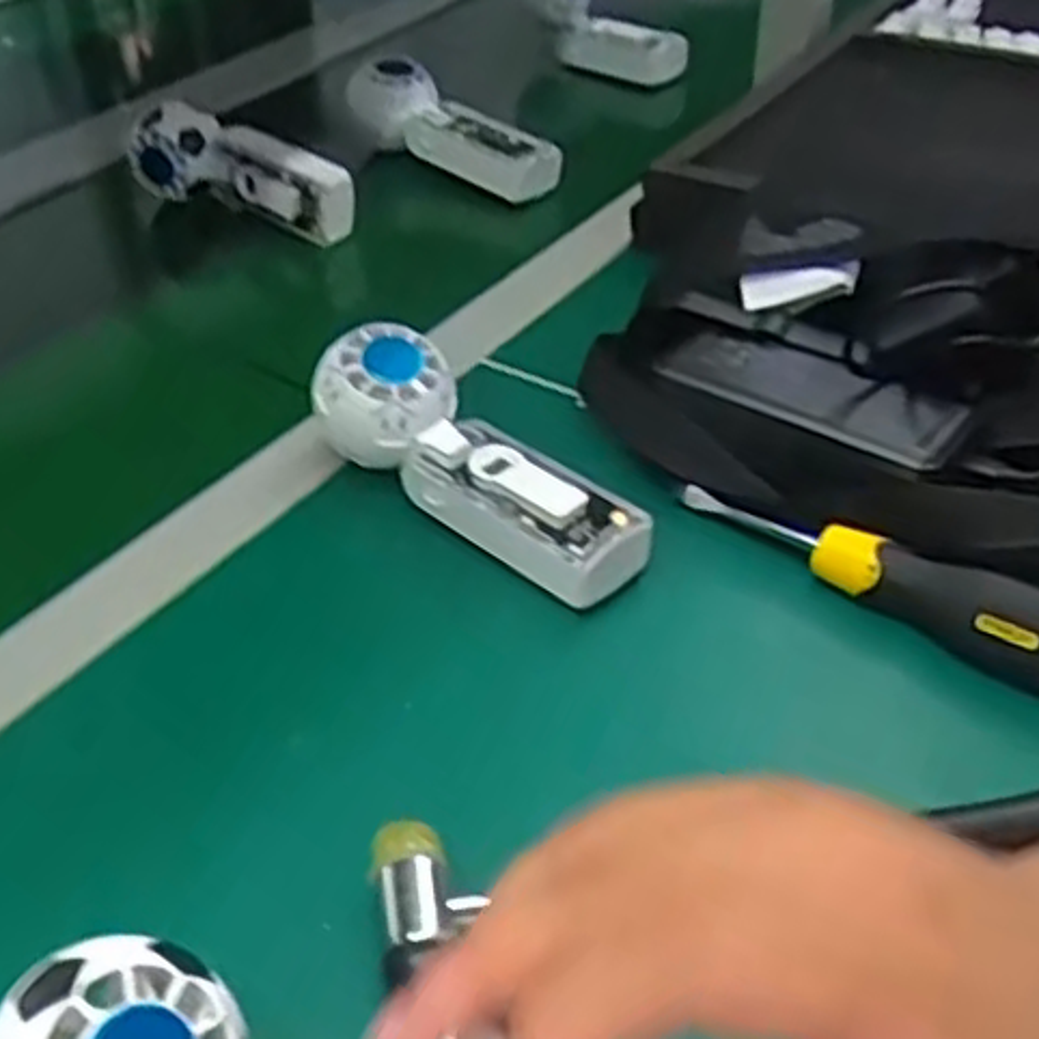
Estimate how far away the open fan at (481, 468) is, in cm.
52.8
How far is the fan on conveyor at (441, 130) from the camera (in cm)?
82.0
